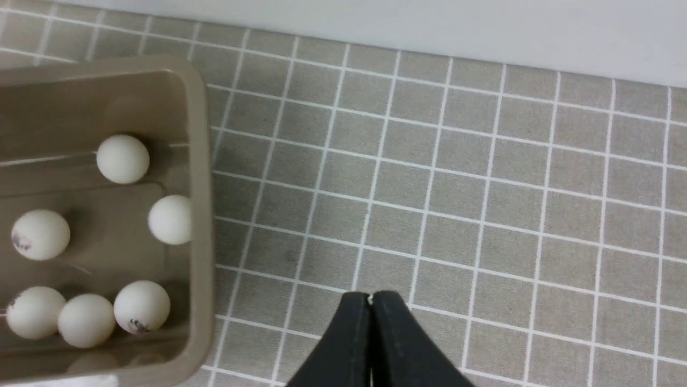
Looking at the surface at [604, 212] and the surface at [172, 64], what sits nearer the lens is the surface at [172, 64].
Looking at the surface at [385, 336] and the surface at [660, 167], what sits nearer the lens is the surface at [385, 336].
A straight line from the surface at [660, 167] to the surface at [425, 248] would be 219 mm long.
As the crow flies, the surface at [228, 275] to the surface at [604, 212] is 326 mm.
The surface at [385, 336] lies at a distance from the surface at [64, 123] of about 394 mm.
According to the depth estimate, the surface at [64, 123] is 393 mm from the camera.
